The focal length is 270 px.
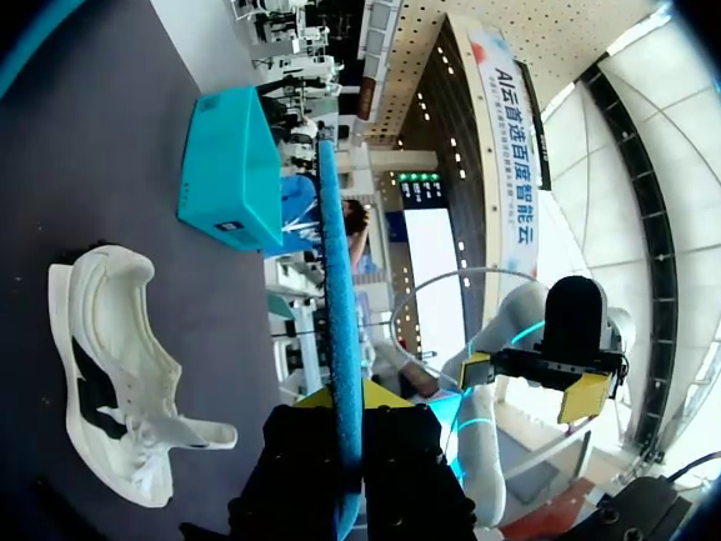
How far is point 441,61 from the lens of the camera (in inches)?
198.79

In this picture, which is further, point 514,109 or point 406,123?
point 406,123

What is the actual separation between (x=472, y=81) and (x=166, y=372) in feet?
21.41

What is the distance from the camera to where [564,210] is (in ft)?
14.79

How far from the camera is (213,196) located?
40.2cm

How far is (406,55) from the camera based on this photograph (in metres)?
5.27

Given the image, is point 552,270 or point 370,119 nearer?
point 552,270

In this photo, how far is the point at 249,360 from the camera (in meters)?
0.70

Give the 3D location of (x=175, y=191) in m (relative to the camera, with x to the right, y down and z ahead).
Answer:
(-0.338, -0.148, 0.384)

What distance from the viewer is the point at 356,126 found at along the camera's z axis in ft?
23.38

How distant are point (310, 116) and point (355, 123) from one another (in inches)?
89.68

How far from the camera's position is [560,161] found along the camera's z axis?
4304 mm

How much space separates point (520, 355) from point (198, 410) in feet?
1.65

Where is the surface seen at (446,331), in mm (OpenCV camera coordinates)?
(2093, 1470, 6053)

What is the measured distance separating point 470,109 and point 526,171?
1.88m

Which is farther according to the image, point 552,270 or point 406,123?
point 406,123

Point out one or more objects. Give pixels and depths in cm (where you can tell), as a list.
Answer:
- insole [339, 324]: 6.0 cm
- shoe [114, 372]

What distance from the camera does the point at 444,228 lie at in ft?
21.09
